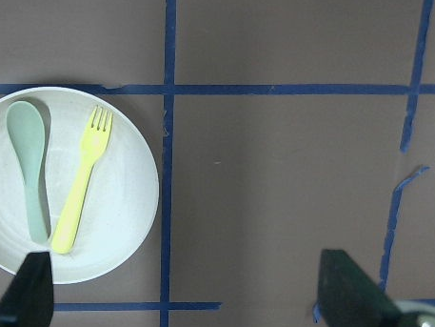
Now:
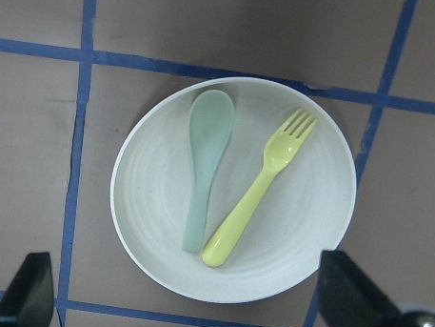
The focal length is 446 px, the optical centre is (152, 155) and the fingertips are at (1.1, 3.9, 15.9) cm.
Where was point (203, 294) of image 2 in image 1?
[59, 278]
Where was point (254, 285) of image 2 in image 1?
[99, 264]
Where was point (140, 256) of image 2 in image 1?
out of view
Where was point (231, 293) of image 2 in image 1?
[80, 273]
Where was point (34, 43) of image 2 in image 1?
out of view
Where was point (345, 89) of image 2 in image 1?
[137, 85]
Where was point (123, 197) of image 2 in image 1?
out of view
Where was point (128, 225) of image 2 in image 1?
out of view
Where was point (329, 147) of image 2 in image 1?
[131, 135]
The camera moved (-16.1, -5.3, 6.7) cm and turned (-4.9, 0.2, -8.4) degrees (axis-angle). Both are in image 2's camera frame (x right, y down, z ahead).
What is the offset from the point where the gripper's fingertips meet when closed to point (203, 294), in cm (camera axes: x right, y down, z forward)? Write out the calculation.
In image 1: (59, 278)
Lens distortion: small
Corrected for the turn = (59, 278) rotated by (4.9, -0.2, 8.4) degrees = (45, 223)
Parallax in x = 45 - 203 = -158 px
Pixels from centre = 45 - 152 = -107 px
Depth = (focal length * move right - pixels from centre * move ahead) / parallax = (446 * (-16.1) - (-107) * 6.7) / (-158) = (-7180.6 - (-716.9)) / (-158) = -6463.7 / (-158) = 40.9 cm
Right of the camera = (x - centre x) * depth / focal length = (203 - 152) * 40.9 / 446 = 4.7 cm
Down from the camera = (y - centre y) * depth / focal length = (294 - 155) * 40.9 / 446 = 12.7 cm
From the fingertips = (right, down, depth) - fingertips = (4.7, 12.7, 40.9) - (1.1, 3.9, 15.9) = (3.6, 8.8, 25.0) cm
Between the fingers? no
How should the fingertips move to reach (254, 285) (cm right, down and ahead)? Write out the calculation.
In image 1: (99, 264)
Lens distortion: small
Corrected for the turn = (99, 264) rotated by (4.9, -0.2, 8.4) degrees = (86, 216)
Parallax in x = 86 - 254 = -168 px
Pixels from centre = 86 - 152 = -66 px
Depth = (focal length * move right - pixels from centre * move ahead) / parallax = (446 * (-16.1) - (-66) * 6.7) / (-168) = (-7180.6 - (-442.2)) / (-168) = -6738.4 / (-168) = 40.1 cm
Right of the camera = (x - centre x) * depth / focal length = (254 - 152) * 40.1 / 446 = 9.2 cm
Down from the camera = (y - centre y) * depth / focal length = (285 - 155) * 40.1 / 446 = 11.7 cm
From the fingertips = (right, down, depth) - fingertips = (9.2, 11.7, 40.1) - (1.1, 3.9, 15.9) = (8.1, 7.8, 24.2) cm
Between the fingers? no
